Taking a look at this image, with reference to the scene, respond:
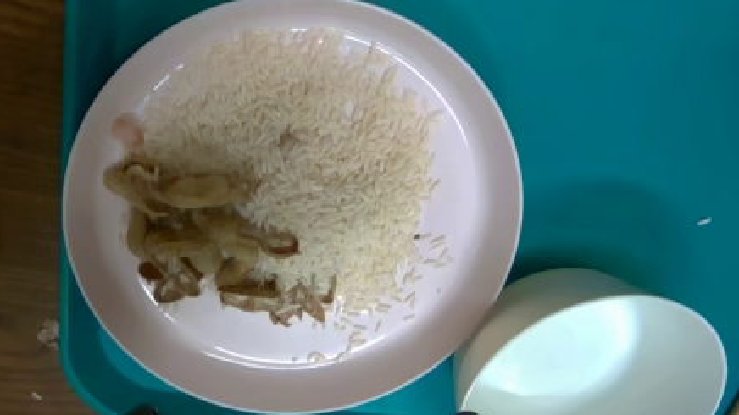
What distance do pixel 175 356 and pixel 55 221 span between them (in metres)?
0.080

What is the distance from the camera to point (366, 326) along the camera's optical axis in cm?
26.2

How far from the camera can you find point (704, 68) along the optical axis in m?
0.249

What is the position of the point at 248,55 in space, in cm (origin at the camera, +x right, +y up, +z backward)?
(-4.6, 5.7, -20.5)

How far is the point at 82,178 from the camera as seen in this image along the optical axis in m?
0.202

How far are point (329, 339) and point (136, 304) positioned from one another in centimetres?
9.1

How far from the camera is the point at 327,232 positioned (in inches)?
8.94

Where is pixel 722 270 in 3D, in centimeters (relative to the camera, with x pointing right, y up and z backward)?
(17.4, -3.2, -29.1)

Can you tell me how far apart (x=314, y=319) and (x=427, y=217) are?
71 mm

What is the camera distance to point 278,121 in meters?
0.213

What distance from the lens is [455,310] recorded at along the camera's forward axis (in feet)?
0.842

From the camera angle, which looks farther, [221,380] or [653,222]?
[653,222]

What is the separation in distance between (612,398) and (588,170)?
12.5 centimetres

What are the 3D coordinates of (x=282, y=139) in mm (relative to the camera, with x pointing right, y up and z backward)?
(-34, 26, -214)

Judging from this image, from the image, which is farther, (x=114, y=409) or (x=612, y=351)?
(x=612, y=351)

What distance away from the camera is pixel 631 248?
277 mm

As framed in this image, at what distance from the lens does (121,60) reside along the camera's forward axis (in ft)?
0.667

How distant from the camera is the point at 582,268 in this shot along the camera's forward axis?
0.892 feet

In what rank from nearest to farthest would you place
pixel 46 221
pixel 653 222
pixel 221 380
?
pixel 46 221 < pixel 221 380 < pixel 653 222

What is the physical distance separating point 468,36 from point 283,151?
86 mm

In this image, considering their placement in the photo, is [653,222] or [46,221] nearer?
[46,221]

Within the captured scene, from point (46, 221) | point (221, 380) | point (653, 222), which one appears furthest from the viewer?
point (653, 222)

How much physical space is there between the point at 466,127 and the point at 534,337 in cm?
12.0
